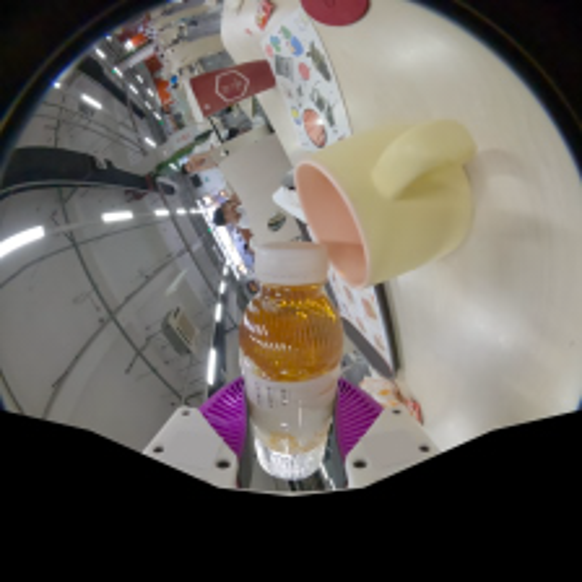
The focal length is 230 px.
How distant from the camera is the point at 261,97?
11.89 inches

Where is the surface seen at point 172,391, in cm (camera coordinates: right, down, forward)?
(-246.1, 209.1, 390.3)

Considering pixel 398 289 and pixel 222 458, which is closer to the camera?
pixel 222 458

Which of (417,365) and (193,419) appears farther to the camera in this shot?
(417,365)

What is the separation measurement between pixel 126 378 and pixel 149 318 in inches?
66.75

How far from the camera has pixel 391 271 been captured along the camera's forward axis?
0.11 meters

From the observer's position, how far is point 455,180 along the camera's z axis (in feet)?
0.28

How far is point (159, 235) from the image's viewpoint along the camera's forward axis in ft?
19.89

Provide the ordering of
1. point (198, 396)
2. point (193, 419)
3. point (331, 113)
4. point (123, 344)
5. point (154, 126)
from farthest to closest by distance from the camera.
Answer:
point (154, 126)
point (198, 396)
point (123, 344)
point (331, 113)
point (193, 419)

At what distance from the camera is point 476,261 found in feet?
0.39

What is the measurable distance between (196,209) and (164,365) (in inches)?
208.84

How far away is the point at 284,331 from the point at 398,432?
0.07 m

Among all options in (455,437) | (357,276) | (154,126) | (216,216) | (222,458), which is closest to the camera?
(222,458)

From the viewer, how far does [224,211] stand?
7.397 ft

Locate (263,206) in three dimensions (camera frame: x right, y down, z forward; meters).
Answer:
(-0.085, -0.258, 0.665)

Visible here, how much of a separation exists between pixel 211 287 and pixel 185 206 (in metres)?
3.04

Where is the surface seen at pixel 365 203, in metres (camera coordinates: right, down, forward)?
(0.030, -0.035, 0.085)

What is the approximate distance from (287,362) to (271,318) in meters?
0.02

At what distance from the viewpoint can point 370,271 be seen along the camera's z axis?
0.335 ft

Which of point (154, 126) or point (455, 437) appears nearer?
point (455, 437)

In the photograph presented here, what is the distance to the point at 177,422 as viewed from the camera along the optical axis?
8.1cm

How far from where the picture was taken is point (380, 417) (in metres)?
0.09

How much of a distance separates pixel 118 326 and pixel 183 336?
1.41m
